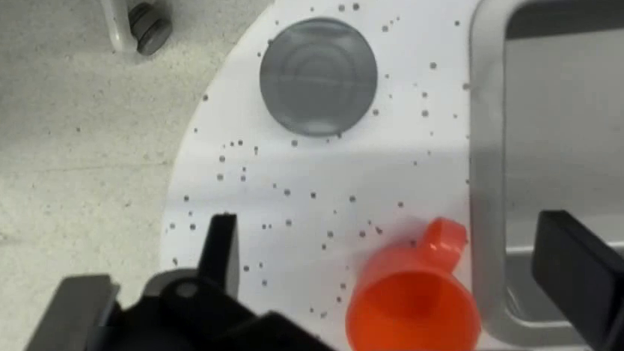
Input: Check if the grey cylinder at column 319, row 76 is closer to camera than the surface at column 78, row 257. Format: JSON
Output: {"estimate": true}
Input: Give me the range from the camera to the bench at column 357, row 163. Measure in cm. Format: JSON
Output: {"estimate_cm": 26.6}
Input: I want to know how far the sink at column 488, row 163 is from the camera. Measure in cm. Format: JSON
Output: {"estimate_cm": 25.7}
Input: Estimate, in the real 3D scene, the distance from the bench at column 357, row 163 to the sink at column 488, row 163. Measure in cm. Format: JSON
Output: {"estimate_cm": 6.0}
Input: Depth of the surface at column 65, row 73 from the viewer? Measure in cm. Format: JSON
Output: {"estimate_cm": 83.2}
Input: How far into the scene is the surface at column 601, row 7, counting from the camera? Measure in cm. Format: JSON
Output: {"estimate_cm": 29.9}
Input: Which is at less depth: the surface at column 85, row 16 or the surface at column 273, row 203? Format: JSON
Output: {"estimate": "surface at column 273, row 203"}
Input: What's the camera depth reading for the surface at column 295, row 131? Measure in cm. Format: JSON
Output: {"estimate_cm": 26.1}
